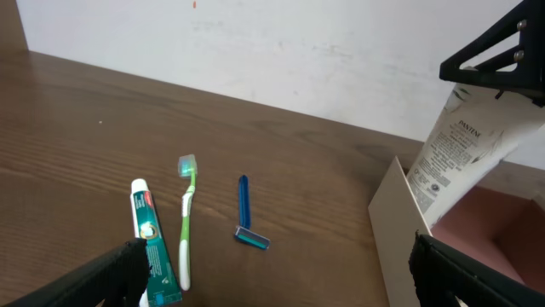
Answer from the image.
[request] As seen from the camera, a string stretched from the Pantene tube near (487, 120) to the gripper would run in which direction, right or left?
[reply] left
[request] Nudging the Pantene tube near (487, 120) sideways with fingers on its left side in the camera's view: away from the gripper or toward the gripper?
[reply] away from the gripper
[request] Relative to the teal Colgate toothpaste tube near (163, 293), is a rightward gripper move in the camera view a move toward or away from it?
[reply] away from
[request] Which of left or right would make the claim 'the teal Colgate toothpaste tube near (163, 293) isn't on the gripper's ___' the truth, judging by the camera view?
[reply] right
